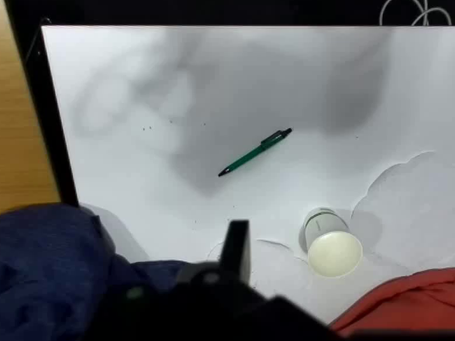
**Is the cup at pixel x=335, y=247 too wide to grasp if the fingers open to 4 cm? True or false?**
True

**Going from the green pen at pixel x=281, y=133 to the cup at pixel x=335, y=247, what are the camera-frame left/right, up/down and forward/back distances? Answer in centimetres.**
right: 8.4, down: 17.9 and back: 2.7

